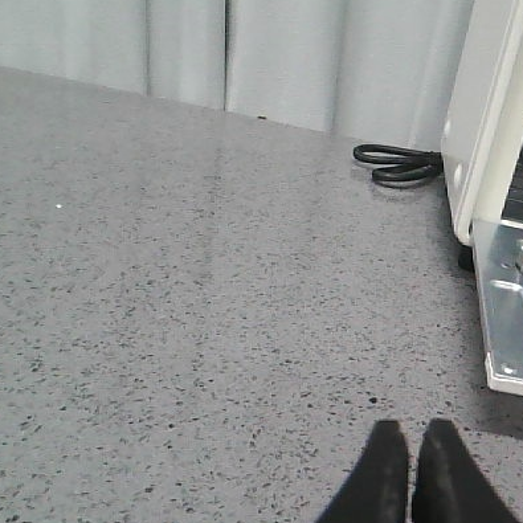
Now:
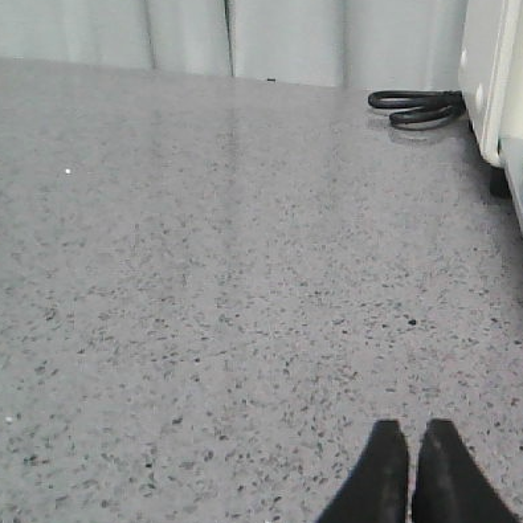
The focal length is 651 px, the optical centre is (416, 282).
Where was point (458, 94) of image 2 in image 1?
[439, 156]
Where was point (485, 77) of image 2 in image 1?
[465, 158]
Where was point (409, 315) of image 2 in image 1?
[371, 392]
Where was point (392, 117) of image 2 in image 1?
[374, 173]
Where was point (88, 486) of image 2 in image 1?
out of view
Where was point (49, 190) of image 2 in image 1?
[39, 226]
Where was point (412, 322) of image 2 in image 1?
[373, 400]
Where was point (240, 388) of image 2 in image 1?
[208, 459]
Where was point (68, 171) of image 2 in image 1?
[58, 205]
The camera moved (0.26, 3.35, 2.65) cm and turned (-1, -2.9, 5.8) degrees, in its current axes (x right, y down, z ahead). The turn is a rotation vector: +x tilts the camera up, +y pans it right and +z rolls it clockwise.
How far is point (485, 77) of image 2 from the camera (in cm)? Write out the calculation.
Same point in image 1: (465, 158)
Lens distortion: small
Corrected for the turn = (465, 158) rotated by (1, 2.9, -5.8) degrees = (485, 140)
Shift in y = 140 - 77 = 63 px
Pixels from centre = 140 - 282 = -142 px
Depth = (focal length × move down - pixels from centre × move ahead) / shift = (651 × 3.35 - (-142) × 2.65) / 63 = (2180.85 - (-376.3)) / 63 = 2557.15 / 63 = 40.6 cm
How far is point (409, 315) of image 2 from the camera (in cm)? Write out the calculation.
Same point in image 1: (371, 392)
Lens distortion: small
Corrected for the turn = (371, 392) rotated by (1, 2.9, -5.8) degrees = (415, 382)
Shift in y = 382 - 315 = 67 px
Pixels from centre = 382 - 282 = 100 px
Depth = (focal length × move down - pixels from centre × move ahead) / shift = (651 × 3.35 - 100 × 2.65) / 67 = (2180.85 - 265) / 67 = 1915.85 / 67 = 28.6 cm
